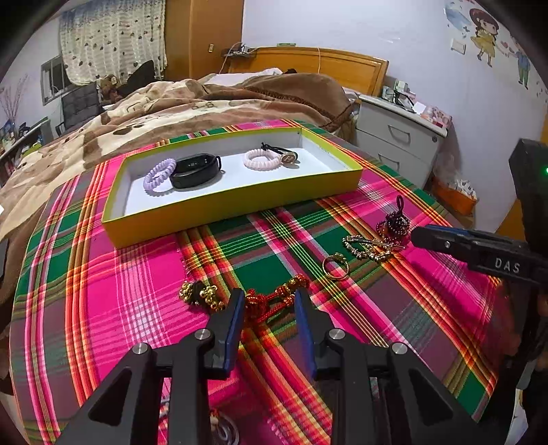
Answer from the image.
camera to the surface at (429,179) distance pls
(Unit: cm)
Depth: 71.3cm.
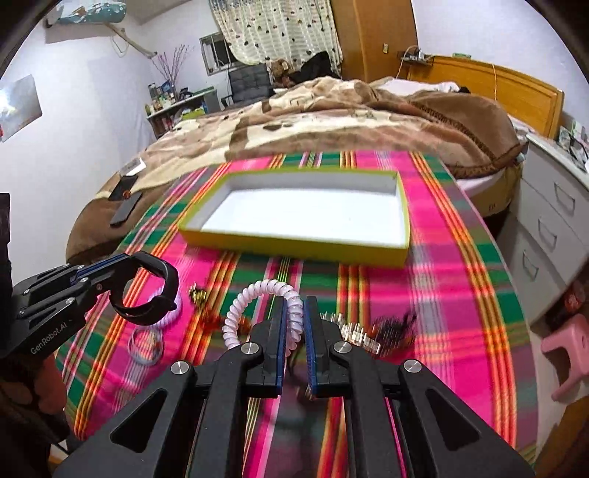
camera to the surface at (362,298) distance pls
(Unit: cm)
Depth: 19.8cm.
